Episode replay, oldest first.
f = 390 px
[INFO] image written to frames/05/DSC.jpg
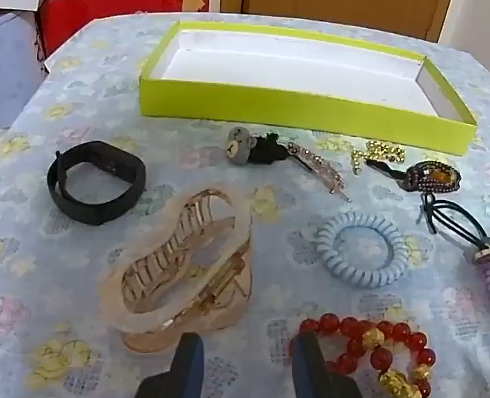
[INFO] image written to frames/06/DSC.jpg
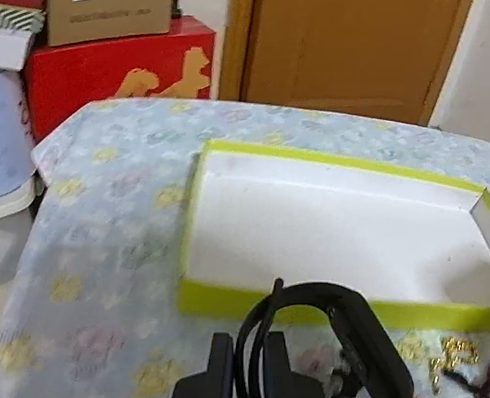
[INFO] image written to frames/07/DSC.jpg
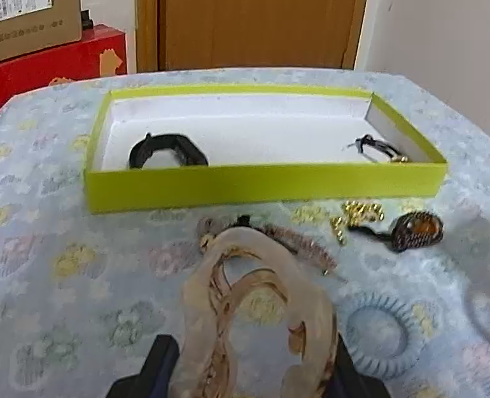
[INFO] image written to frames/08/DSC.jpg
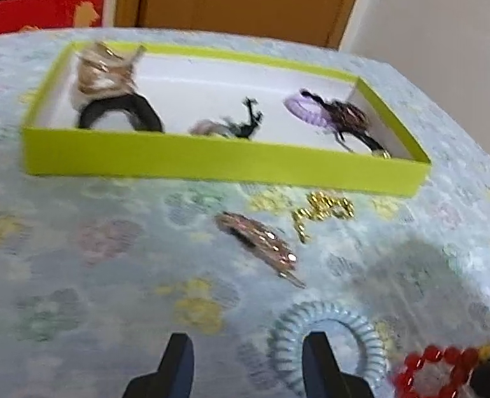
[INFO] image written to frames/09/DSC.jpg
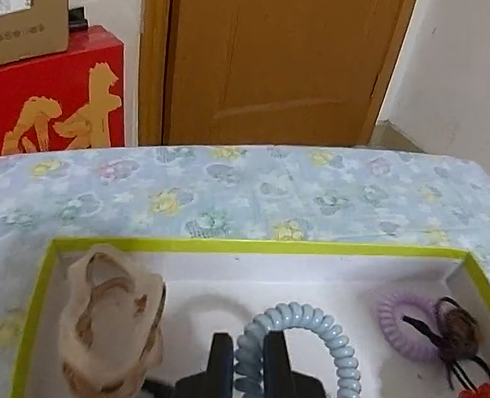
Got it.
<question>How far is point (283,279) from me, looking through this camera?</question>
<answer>approx. 0.239 m</answer>
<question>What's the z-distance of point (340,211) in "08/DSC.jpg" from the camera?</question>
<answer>approx. 0.247 m</answer>
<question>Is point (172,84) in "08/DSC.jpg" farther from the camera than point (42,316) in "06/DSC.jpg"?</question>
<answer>yes</answer>
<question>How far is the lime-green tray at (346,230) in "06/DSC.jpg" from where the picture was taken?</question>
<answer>approx. 0.306 m</answer>
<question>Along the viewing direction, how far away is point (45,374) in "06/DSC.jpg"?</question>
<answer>approx. 0.182 m</answer>
